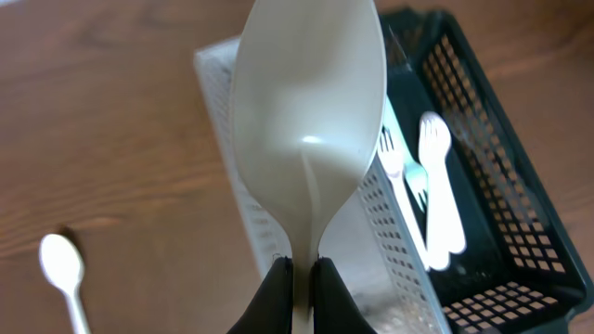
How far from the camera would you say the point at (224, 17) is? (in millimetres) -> 390 mm
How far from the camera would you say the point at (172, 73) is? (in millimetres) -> 378 mm
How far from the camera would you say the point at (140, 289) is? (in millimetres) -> 333 mm
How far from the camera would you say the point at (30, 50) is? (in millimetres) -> 391 mm
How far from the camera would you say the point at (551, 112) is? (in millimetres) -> 354 mm
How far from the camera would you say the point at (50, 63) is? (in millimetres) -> 387 mm
